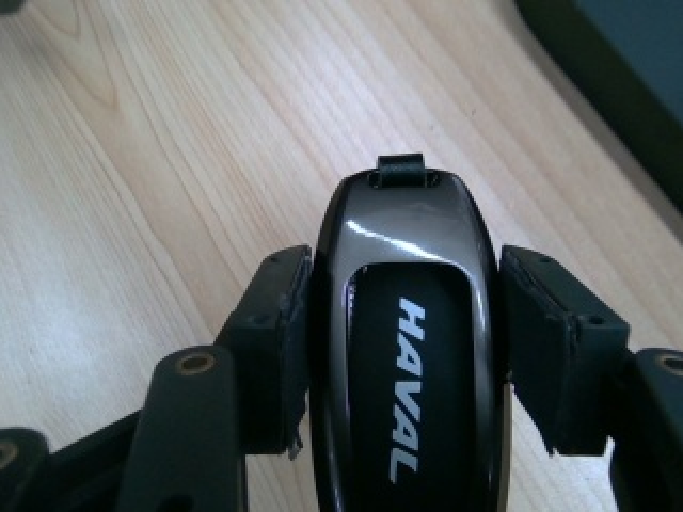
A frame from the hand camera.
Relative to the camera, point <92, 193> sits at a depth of 19 centimetres.
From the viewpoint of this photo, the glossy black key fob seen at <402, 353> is 9 centimetres away.
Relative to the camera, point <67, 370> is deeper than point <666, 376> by 12 centimetres.
